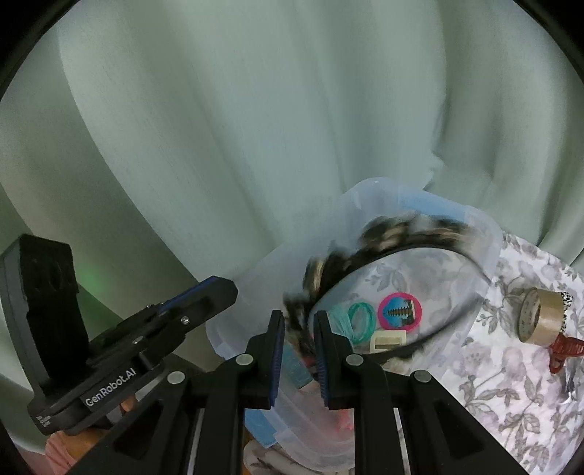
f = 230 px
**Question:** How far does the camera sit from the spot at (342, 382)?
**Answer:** 7 cm

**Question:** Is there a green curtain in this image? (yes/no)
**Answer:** yes

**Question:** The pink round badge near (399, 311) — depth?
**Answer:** 31 cm

